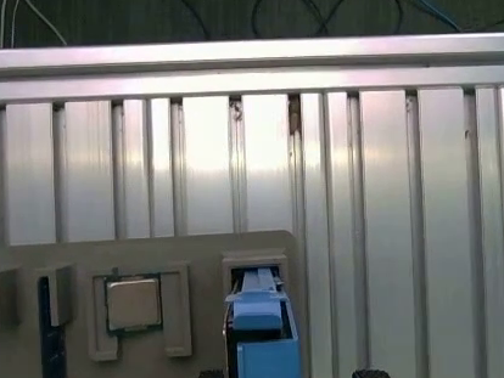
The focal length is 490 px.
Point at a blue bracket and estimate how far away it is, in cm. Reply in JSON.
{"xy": [263, 323], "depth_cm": 16.4}
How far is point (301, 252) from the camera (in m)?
0.327
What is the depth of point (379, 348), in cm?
32.5
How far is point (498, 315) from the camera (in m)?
0.327
